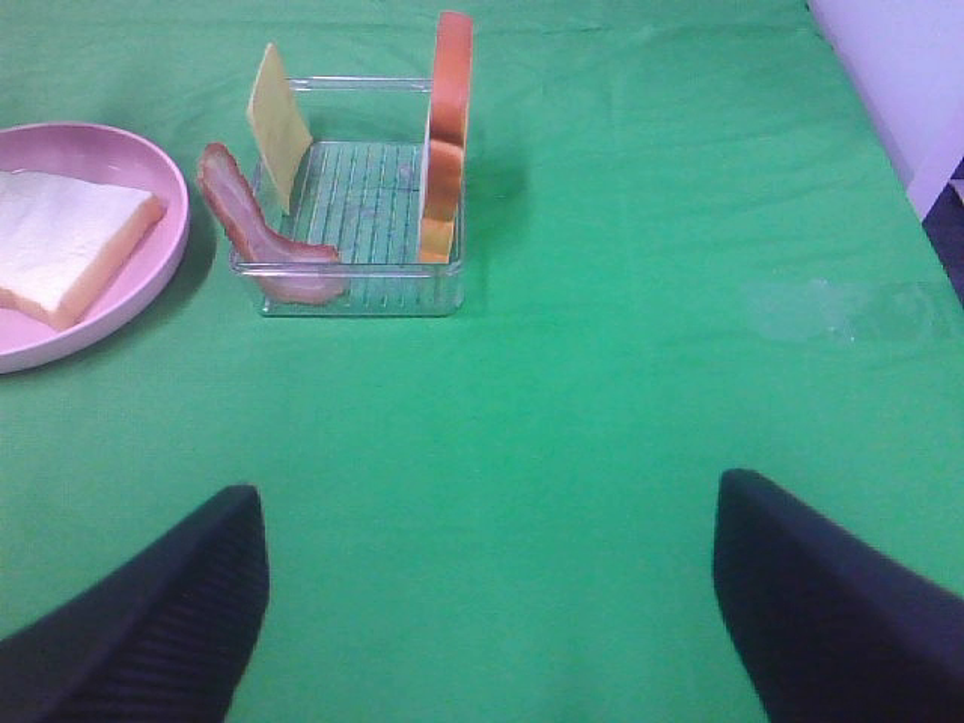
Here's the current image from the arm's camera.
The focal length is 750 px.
As seen in the picture, which way should the gripper move horizontally to make room between itself and the bread slice at pixel (71, 232)?

right

Please indicate whether the robot's gripper is to the left or right of the bacon strip at pixel (226, 189) in the image.

right

